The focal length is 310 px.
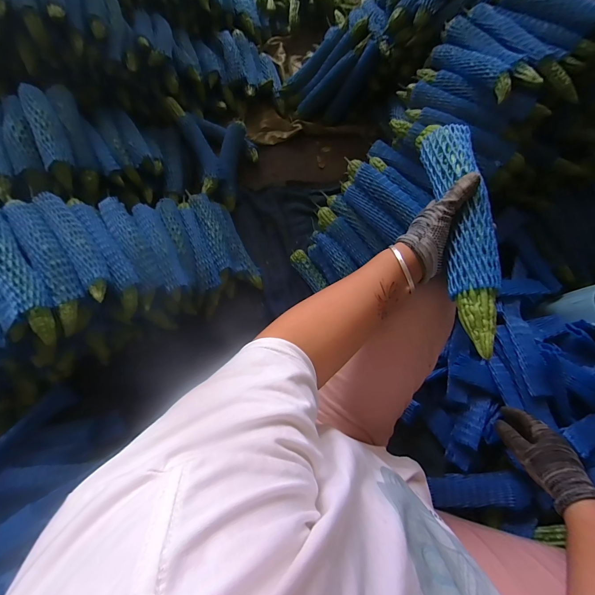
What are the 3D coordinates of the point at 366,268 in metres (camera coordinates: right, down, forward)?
(0.078, -0.033, 0.343)

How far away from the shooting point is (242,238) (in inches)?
35.23

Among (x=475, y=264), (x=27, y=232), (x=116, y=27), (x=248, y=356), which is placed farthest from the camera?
(x=116, y=27)

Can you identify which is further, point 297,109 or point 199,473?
point 297,109

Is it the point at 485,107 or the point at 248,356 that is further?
the point at 485,107

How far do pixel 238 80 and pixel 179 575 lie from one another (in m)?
1.231

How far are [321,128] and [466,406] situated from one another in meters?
0.943

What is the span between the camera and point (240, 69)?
1010 millimetres

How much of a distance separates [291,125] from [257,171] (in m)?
0.210

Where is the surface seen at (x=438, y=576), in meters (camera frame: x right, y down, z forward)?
(0.100, 0.196, 0.217)

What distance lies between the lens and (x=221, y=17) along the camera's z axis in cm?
106.8

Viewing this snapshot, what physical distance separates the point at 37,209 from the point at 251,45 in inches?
37.35

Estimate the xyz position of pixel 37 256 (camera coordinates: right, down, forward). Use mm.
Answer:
(-469, -74, 569)

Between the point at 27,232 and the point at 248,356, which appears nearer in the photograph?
the point at 248,356

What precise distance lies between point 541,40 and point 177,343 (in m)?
1.099

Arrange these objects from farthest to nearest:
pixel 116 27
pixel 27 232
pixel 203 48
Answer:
pixel 203 48
pixel 116 27
pixel 27 232

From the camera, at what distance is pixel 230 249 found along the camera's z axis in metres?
0.791

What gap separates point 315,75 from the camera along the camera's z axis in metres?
1.007

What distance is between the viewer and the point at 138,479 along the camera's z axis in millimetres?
142

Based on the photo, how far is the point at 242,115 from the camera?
1.060 metres

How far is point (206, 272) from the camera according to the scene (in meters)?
0.733

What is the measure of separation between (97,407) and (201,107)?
36.89 inches

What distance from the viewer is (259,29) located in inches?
45.20
